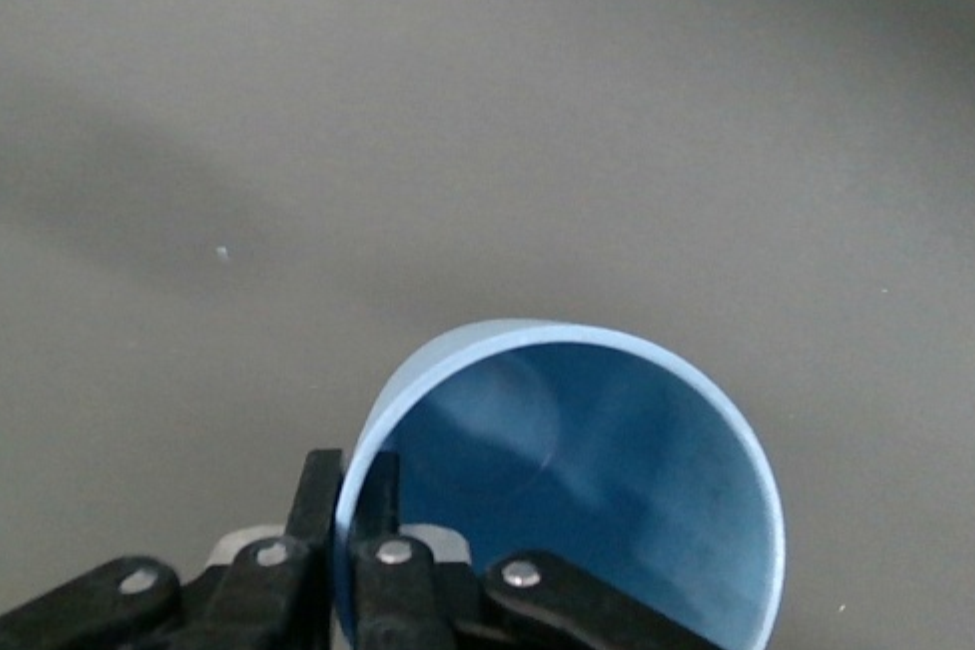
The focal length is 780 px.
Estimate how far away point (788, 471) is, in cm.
45.6
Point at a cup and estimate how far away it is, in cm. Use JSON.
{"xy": [578, 443], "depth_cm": 21.2}
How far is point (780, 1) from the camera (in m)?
0.391
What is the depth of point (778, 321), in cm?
43.3
